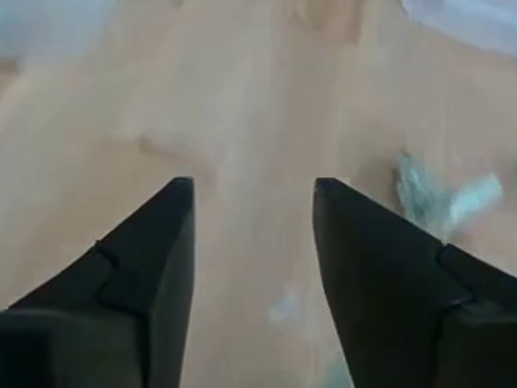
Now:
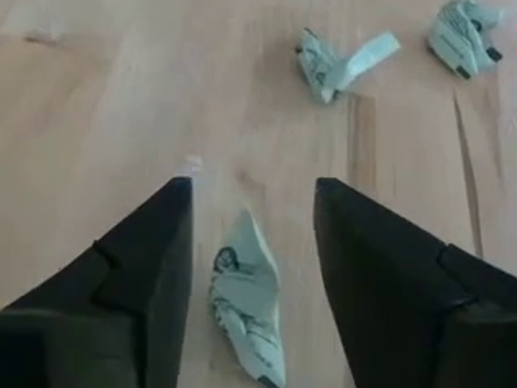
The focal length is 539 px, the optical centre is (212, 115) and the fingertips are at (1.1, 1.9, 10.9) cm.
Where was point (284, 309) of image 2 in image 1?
out of view
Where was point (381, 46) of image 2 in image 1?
[483, 187]
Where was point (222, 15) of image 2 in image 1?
[318, 128]
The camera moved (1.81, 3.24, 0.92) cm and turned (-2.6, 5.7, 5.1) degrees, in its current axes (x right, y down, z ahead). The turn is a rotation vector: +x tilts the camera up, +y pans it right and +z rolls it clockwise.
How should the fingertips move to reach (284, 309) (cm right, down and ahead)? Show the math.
Match in image 1: out of view, so can't triangulate
Estimated depth: about 15.1 cm
Right of the camera = (x - centre x) * depth / focal length = (284 - 212) * 15.1 / 539 = 2.0 cm
Down from the camera = (y - centre y) * depth / focal length = (309 - 115) * 15.1 / 539 = 5.4 cm
Offset = (right, down, depth) - fingertips = (2.0, 5.4, 15.1) - (1.1, 1.9, 10.9) = (0.9, 3.5, 4.2) cm
Would the fingertips close on that exact spot? no
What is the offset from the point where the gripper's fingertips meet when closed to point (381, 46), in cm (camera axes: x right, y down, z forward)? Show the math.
Match in image 1: (483, 187)
Lens distortion: small
Without the rotation = (483, 187) rotated by (2.6, -5.7, -5.1) degrees = (422, 139)
Parallax in y = 139 - 46 = 93 px
Pixels from centre = 139 - 115 = 24 px
Depth = (focal length * move down - pixels from centre * move ahead) / parallax = (539 * 3.24 - 24 * 0.92) / 93 = (1746.36 - 22.08) / 93 = 1724.28 / 93 = 18.5 cm
Right of the camera = (x - centre x) * depth / focal length = (381 - 212) * 18.5 / 539 = 5.8 cm
Down from the camera = (y - centre y) * depth / focal length = (46 - 115) * 18.5 / 539 = -2.4 cm
Offset = (right, down, depth) - fingertips = (5.8, -2.4, 18.5) - (1.1, 1.9, 10.9) = (4.7, -4.3, 7.6) cm
Would the fingertips close on that exact spot? no
